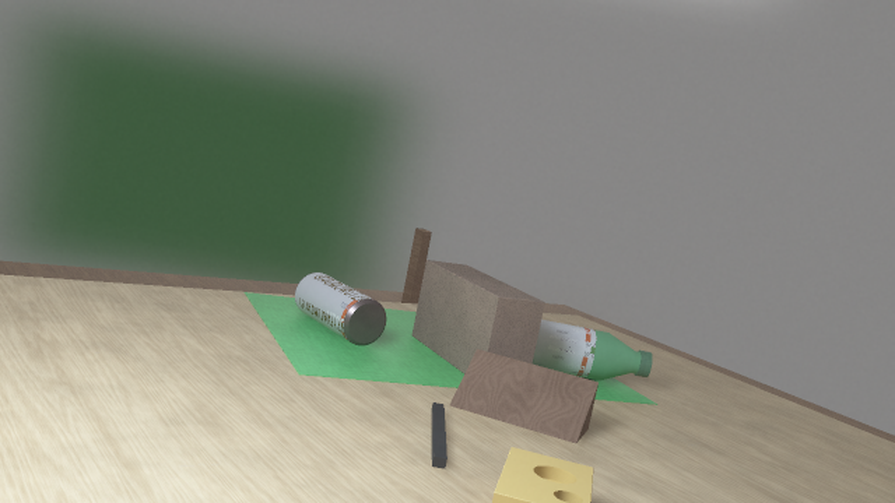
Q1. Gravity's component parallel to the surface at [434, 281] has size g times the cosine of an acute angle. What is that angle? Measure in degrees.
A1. 0 degrees

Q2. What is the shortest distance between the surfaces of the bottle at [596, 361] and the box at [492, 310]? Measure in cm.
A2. 0.9 centimeters

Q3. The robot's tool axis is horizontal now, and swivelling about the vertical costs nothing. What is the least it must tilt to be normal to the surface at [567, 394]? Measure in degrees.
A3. 50 degrees

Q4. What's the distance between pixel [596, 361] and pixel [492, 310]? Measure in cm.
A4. 17.2 centimeters

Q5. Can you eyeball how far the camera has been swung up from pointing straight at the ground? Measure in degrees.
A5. 83 degrees

